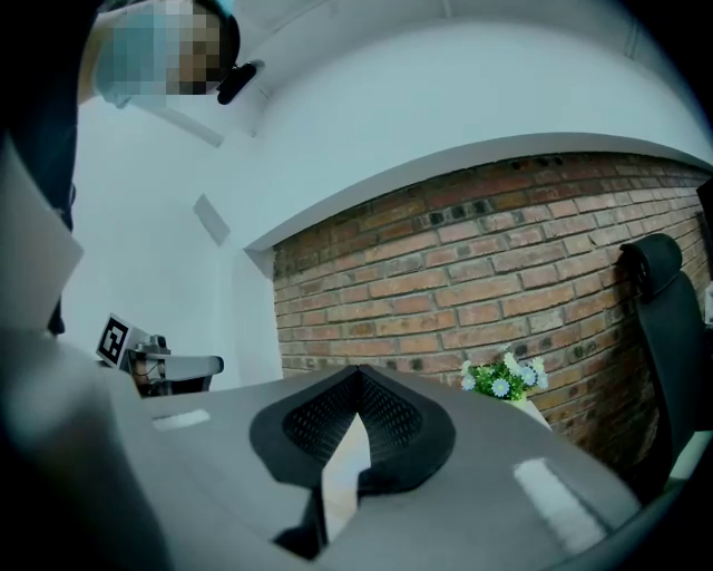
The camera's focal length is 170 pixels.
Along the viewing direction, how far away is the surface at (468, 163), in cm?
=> 36.6 cm
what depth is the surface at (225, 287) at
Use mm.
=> 596 mm
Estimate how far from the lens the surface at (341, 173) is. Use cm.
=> 45.4 cm
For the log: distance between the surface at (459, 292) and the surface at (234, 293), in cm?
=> 80.2 cm
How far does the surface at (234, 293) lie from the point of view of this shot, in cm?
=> 59.7 cm
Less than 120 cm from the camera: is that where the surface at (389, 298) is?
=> yes
